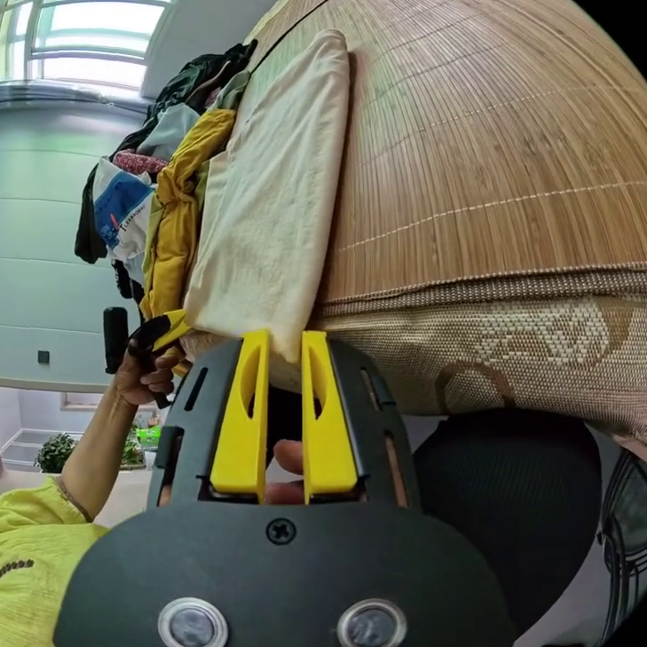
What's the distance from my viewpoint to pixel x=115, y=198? 61.3 cm
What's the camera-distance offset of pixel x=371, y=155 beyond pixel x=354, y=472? 13.1 cm
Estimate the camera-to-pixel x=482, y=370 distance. 12.3 cm
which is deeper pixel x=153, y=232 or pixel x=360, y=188 pixel x=153, y=232
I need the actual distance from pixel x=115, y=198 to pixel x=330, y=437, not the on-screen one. 102.1 cm
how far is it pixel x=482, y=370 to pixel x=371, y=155 18.9 cm
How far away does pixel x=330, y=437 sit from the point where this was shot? 7.1 cm
